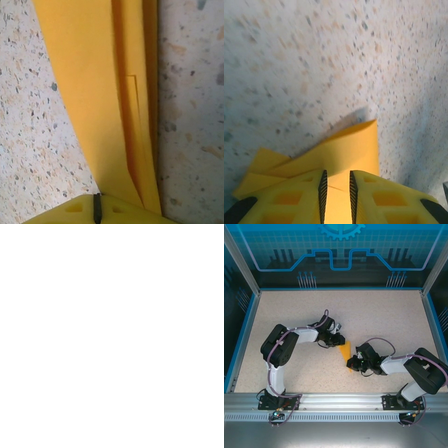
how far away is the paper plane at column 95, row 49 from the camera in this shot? approx. 3.0 in
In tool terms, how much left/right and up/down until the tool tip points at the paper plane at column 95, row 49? 0.1 in to the left, 2.2 in up
